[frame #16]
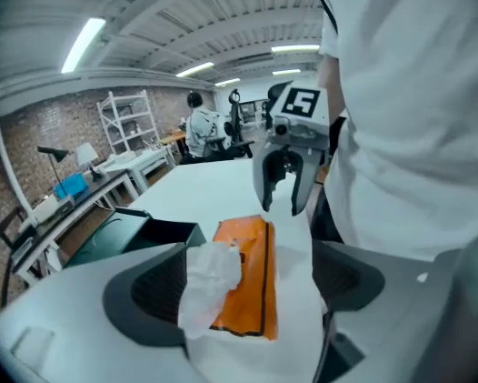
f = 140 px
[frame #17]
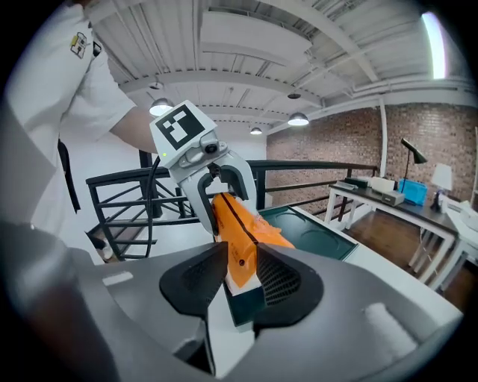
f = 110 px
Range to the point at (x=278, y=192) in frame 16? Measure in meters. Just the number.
0.36

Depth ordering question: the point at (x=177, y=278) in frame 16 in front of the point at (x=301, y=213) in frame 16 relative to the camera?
yes

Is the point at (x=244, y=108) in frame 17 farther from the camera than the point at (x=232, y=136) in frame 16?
yes

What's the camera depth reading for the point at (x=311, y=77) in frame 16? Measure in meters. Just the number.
3.86

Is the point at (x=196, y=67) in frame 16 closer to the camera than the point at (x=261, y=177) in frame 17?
no

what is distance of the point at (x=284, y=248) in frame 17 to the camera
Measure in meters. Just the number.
0.09

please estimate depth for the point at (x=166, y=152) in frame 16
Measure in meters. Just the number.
1.42

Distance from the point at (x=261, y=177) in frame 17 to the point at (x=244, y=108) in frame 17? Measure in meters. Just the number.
4.18

